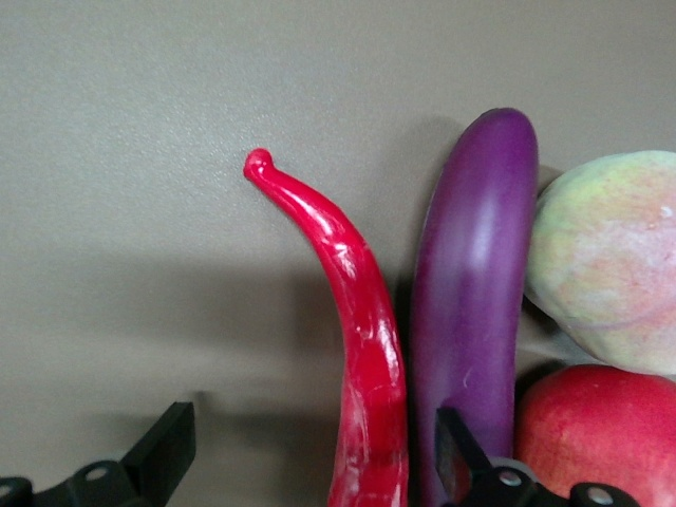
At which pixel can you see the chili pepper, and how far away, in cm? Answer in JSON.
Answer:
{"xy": [355, 348], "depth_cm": 14.9}

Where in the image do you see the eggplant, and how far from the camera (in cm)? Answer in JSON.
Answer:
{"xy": [471, 307], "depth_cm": 14.1}

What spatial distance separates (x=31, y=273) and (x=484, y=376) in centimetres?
16.5

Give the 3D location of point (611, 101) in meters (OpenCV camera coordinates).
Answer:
(0.123, -0.071, 0.184)

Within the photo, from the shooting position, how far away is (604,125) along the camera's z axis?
0.606 ft

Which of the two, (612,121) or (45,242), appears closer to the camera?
(45,242)

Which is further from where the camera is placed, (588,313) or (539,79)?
(539,79)

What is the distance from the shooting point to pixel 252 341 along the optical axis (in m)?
0.162

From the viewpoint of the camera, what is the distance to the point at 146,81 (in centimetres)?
14.8

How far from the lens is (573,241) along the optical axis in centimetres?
13.6

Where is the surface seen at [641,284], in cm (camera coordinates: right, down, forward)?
(9.3, 0.8, 12.5)

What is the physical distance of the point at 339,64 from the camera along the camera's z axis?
0.526ft

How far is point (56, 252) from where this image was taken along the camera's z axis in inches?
5.76

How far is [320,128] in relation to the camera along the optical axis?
161 millimetres

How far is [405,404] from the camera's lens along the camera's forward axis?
0.154 metres

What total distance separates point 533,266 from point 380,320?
2.40 inches

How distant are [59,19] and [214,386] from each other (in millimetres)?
143

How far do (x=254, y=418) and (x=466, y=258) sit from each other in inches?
4.12

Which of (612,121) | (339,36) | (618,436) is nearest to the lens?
(618,436)
